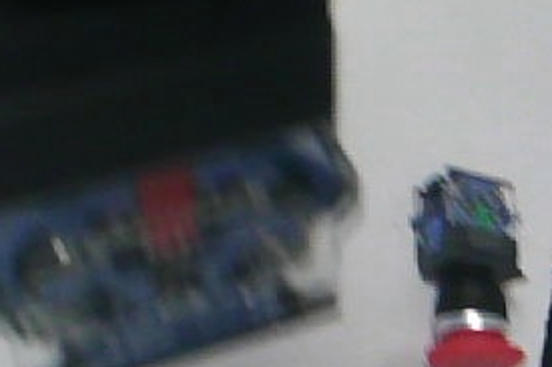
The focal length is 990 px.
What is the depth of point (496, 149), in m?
0.456
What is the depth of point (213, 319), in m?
0.095
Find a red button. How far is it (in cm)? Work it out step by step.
Position in the image: (466, 351)
Opposite edges: (428, 352), (524, 352)
Size in the image = 524 − 428 = 96 px
Physical size ≈ 3.6 cm
Depth = focal length × physical size ÷ size in the image = 990 × 3.6 ÷ 96 = 37.1 cm
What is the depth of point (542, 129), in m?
0.471
